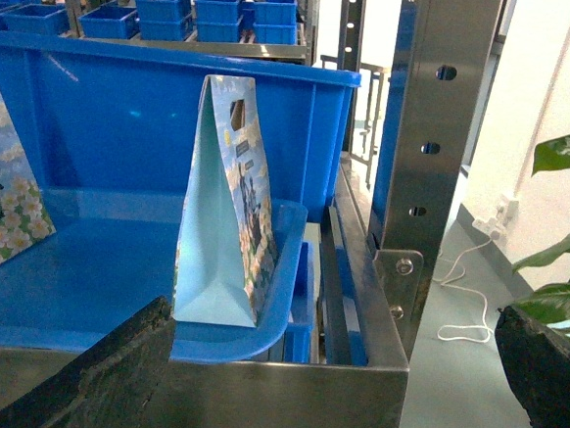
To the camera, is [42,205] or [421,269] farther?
[42,205]

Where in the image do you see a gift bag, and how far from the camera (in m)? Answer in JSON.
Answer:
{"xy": [228, 204], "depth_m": 0.239}

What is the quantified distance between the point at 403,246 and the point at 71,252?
11.58 inches

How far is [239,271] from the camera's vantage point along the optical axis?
9.58 inches

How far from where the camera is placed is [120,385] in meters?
0.075

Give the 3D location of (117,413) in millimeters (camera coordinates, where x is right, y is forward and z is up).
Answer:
(-32, 75, -38)

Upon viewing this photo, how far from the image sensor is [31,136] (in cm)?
43.4

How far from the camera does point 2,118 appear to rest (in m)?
0.353

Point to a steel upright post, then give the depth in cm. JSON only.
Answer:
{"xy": [434, 135], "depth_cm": 26.1}

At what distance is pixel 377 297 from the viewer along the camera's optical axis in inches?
10.44

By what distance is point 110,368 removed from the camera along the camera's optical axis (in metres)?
0.073

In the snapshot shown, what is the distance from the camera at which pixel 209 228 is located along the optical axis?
0.809ft

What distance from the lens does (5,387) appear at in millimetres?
210

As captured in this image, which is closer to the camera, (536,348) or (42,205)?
(536,348)

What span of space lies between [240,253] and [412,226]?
13.8 cm

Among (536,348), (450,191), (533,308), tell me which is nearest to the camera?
(536,348)

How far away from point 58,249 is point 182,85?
0.198 meters

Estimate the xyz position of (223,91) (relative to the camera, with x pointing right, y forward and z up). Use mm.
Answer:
(-36, 233, 73)

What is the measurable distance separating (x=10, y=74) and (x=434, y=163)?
16.75 inches
